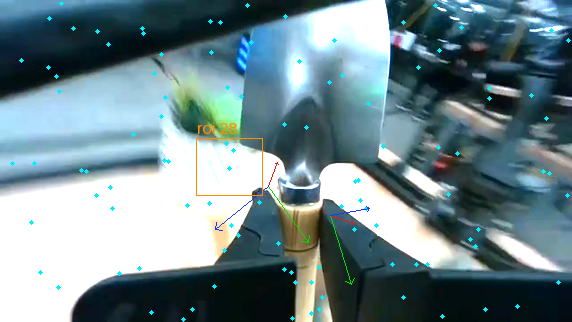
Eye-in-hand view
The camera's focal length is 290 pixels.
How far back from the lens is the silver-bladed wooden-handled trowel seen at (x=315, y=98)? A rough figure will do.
99 mm
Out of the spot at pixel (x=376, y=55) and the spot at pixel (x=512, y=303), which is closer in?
the spot at pixel (x=512, y=303)
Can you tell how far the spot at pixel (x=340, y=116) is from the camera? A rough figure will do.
101 mm
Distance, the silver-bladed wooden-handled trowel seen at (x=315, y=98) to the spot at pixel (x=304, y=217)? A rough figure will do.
40 mm
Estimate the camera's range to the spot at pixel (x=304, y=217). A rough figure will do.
92 mm
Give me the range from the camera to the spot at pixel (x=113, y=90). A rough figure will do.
2360 mm
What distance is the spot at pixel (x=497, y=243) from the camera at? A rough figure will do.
659 mm
